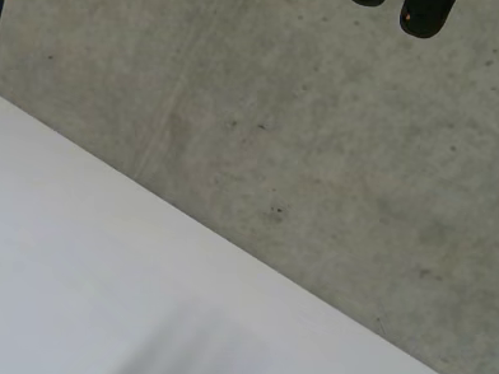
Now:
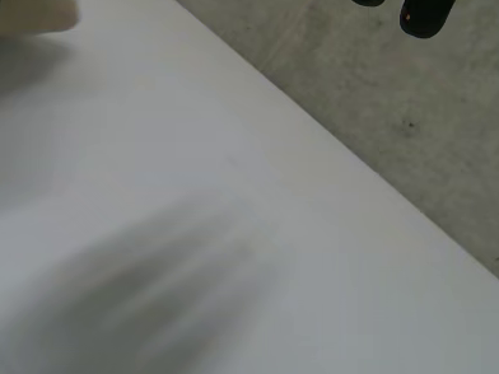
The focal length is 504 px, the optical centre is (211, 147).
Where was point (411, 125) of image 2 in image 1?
[279, 210]
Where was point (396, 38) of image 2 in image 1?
[252, 133]
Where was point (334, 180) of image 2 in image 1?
[216, 277]
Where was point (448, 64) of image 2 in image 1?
[298, 151]
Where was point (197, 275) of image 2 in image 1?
out of view
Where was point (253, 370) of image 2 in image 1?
out of view
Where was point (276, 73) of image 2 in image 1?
[151, 179]
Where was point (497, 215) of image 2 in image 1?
[368, 279]
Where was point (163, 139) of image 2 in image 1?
[38, 276]
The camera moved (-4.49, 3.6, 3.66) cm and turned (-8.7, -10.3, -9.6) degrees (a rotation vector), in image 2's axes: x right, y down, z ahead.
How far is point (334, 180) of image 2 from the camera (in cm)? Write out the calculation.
In image 1: (216, 277)
Lens distortion: small
With the camera's turn undone = (216, 277) rotated by (8.7, 10.3, 9.6) degrees = (291, 206)
Disparity in x = 291 - 334 = -43 px
Pixels from centre = 291 - 211 = 80 px
Depth = (focal length · move right - pixels from centre · move ahead) / disparity = (504 · (-4.49) - 80 · 3.66) / (-43) = (-2262.96 - 292.8) / (-43) = -2555.76 / (-43) = 59.4 cm
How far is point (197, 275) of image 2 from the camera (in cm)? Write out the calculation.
In image 1: out of view, so can't triangulate
Estimated depth ≈ 40.2 cm
